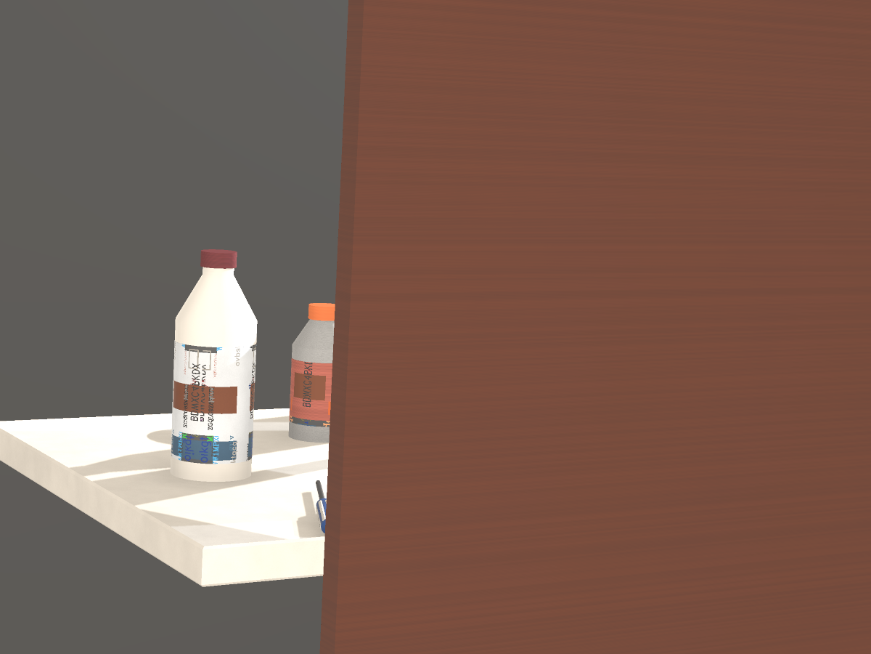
1. Does the bottle @ (214, 377) measure less than 0.03 meters from side to side? Write 1 for yes and 0 for no.
0
2. How far does the bottle @ (214, 377) extend at its longest?
0.19 meters
